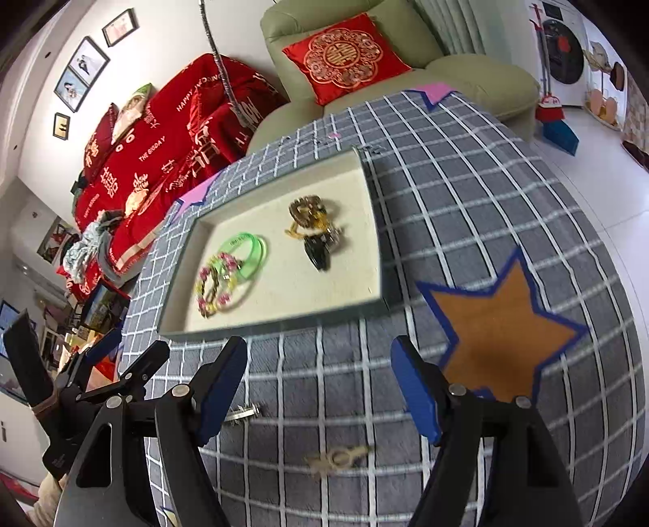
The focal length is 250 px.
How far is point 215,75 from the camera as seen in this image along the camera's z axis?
3.348 feet

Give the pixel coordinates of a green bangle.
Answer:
(254, 253)

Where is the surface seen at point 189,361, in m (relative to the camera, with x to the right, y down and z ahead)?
(-0.163, 0.107, 0.273)

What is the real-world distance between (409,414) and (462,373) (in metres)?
0.048

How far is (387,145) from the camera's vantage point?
310 millimetres

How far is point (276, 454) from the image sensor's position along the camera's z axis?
0.569 feet

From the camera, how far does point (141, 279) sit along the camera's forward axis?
0.462m

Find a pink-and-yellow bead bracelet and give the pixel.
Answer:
(211,284)

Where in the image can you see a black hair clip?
[319,253]

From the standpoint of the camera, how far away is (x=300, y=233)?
0.286m

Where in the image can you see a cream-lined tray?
(377, 227)

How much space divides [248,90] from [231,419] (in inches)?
56.25

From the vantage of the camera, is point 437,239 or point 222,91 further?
point 222,91

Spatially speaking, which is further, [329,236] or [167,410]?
[329,236]

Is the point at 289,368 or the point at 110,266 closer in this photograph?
the point at 289,368

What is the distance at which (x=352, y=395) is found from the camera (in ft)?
0.576

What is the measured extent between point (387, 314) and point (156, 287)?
430 mm

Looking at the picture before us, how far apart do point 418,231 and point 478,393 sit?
0.154 metres

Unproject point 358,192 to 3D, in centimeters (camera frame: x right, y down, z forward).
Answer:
(4.8, -10.0, 28.1)

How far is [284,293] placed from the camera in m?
0.254

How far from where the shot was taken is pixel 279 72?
897 mm
